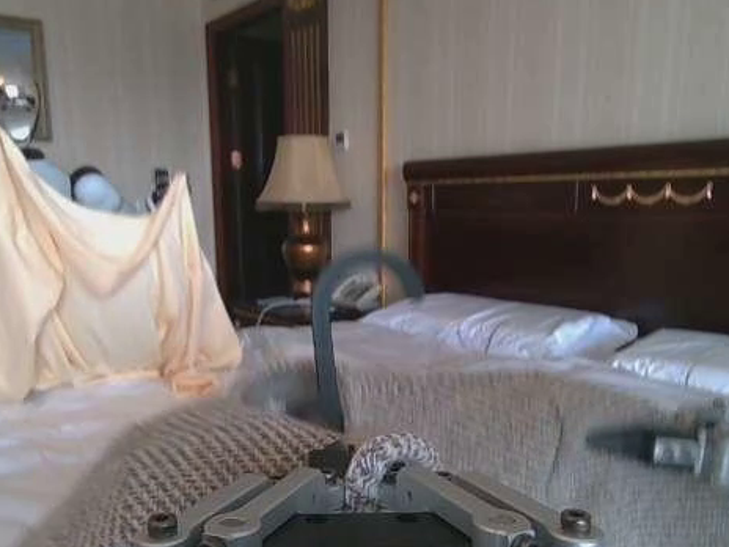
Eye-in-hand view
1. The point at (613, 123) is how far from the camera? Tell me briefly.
It's roughly 2.02 m from the lens.
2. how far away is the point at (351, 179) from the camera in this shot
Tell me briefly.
The camera is 2.94 m from the point at (351, 179).
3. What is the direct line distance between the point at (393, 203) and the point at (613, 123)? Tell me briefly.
Roughly 0.99 m in a straight line.
